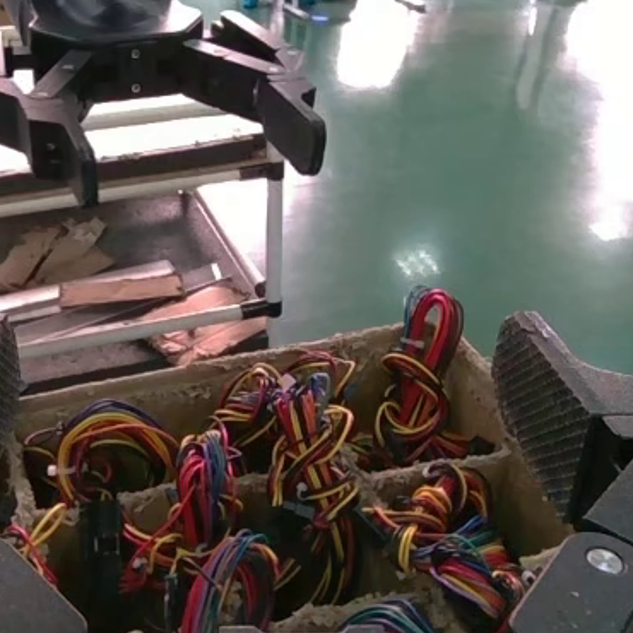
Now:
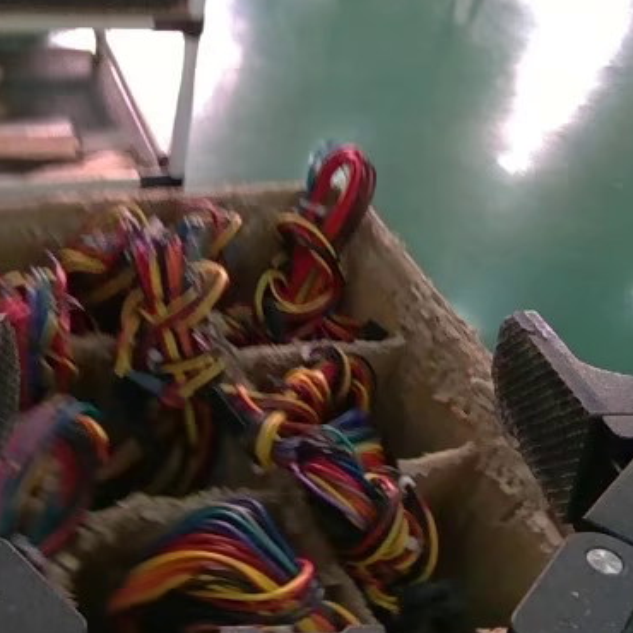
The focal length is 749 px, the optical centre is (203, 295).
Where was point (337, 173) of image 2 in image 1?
[430, 312]
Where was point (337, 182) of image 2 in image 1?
[431, 319]
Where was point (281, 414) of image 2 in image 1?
[413, 527]
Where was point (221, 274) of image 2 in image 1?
[347, 414]
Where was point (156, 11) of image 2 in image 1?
[240, 162]
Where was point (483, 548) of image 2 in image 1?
hidden
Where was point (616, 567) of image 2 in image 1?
on the gripper
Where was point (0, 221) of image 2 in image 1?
[159, 387]
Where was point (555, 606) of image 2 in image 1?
on the gripper
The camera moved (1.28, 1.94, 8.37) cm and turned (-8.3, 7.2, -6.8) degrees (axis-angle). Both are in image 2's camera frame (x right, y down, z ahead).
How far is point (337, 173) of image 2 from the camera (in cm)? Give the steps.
Match in image 1: (430, 312)
Lens distortion: small
Corrected for the turn = (430, 312) rotated by (8.3, -7.2, 6.8) degrees = (334, 225)
Shift in y = 225 − 173 = 52 px
Pixels from centre = 225 − 295 = -70 px
Depth = (focal length × move down − pixels from centre × move ahead) ÷ shift = (749 × 1.94 − (-70) × 8.37) ÷ 52 = (1453.06 − (-585.9)) ÷ 52 = 2038.96 ÷ 52 = 39.2 cm
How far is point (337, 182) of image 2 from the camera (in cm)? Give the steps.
Match in image 1: (431, 319)
Lens distortion: small
Corrected for the turn = (431, 319) rotated by (8.3, -7.2, 6.8) degrees = (334, 232)
Shift in y = 232 − 182 = 50 px
Pixels from centre = 232 − 295 = -63 px
Depth = (focal length × move down − pixels from centre × move ahead) ÷ shift = (749 × 1.94 − (-63) × 8.37) ÷ 50 = (1453.06 − (-527.31)) ÷ 50 = 1980.37 ÷ 50 = 39.6 cm
